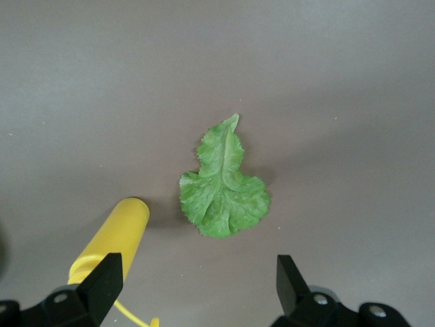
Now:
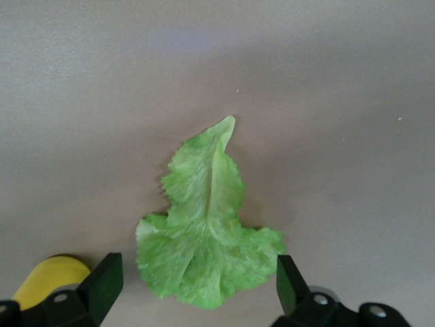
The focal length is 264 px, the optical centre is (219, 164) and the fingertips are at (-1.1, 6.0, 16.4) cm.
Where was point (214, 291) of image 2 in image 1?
[225, 224]
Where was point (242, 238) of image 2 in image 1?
[242, 182]
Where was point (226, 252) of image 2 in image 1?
[233, 199]
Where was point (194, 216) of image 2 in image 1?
[214, 172]
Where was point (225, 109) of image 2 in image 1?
[233, 110]
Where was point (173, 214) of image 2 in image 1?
[202, 170]
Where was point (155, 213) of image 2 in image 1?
[191, 171]
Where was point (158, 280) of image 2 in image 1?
[192, 210]
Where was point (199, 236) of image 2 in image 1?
[216, 186]
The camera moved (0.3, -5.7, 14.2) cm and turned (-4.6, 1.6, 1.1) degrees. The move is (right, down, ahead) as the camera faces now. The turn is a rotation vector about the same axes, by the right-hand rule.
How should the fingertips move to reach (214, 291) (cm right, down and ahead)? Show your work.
Same point in image 1: (225, 224)
Lens distortion: small
With the camera's turn undone = (225, 224) rotated by (4.6, -1.6, -1.1) degrees = (219, 202)
Parallax in y = 202 - 291 = -89 px
Pixels from centre = 202 - 164 = 38 px
Depth = (focal length · move down - pixels from centre · move ahead) / parallax = (264 · (-5.7) - 38 · 14.2) / (-89) = (-1504.8 - 539.6) / (-89) = -2044.4 / (-89) = 23.0 cm
Right of the camera = (x - centre x) · depth / focal length = (214 - 219) · 23.0 / 264 = -0.4 cm
Down from the camera = (y - centre y) · depth / focal length = (291 - 164) · 23.0 / 264 = 11.1 cm
From the fingertips = (right, down, depth) - fingertips = (-0.4, 11.1, 23.0) - (-1.1, 6.0, 16.4) = (0.7, 5.1, 6.6) cm
Would the fingertips close on that exact spot? no
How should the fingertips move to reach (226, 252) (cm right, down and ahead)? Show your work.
Same point in image 1: (233, 199)
Lens distortion: small
With the camera's turn undone = (233, 199) rotated by (4.6, -1.6, -1.1) degrees = (226, 177)
Parallax in y = 177 - 252 = -75 px
Pixels from centre = 177 - 164 = 13 px
Depth = (focal length · move down - pixels from centre · move ahead) / parallax = (264 · (-5.7) - 13 · 14.2) / (-75) = (-1504.8 - 184.6) / (-75) = -1689.4 / (-75) = 22.5 cm
Right of the camera = (x - centre x) · depth / focal length = (226 - 219) · 22.5 / 264 = 0.6 cm
Down from the camera = (y - centre y) · depth / focal length = (252 - 164) · 22.5 / 264 = 7.5 cm
From the fingertips = (right, down, depth) - fingertips = (0.6, 7.5, 22.5) - (-1.1, 6.0, 16.4) = (1.7, 1.5, 6.1) cm
Would the fingertips close on that exact spot? no
